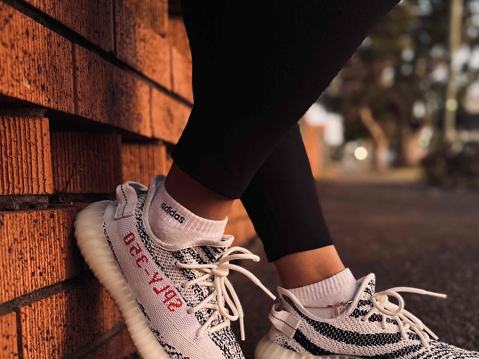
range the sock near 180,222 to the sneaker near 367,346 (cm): 26.4
